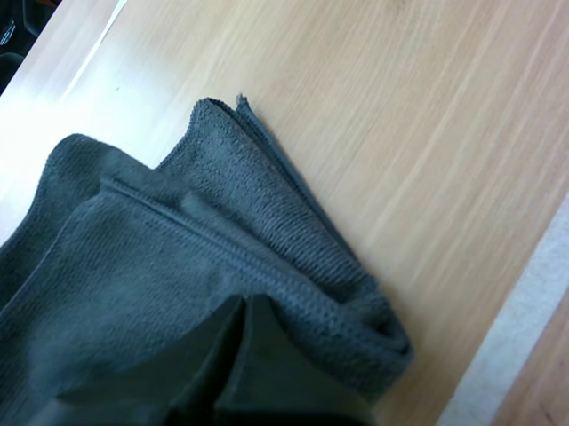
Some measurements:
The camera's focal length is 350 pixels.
> what depth is the surface at [94, 180] at
Answer in inches.
8 inches
> The surface at [447, 280]: more than 7.3 inches from the lens or not? (Y/N)
N
> Quick one: the surface at [383, 382] or the surface at [172, 334], which is farther out from the camera?
the surface at [172, 334]
> In this picture, how far from the camera is the surface at [467, 266]? Answer in inches.
5 inches
> What's the range from the camera to the surface at [462, 304]? Answer in inches.
5 inches
> What's the depth to the surface at [490, 138]? Answer in inches.
5 inches
> I'd like to know the distance between the surface at [490, 138] and the surface at [447, 280]. Answer in inches.
2 inches
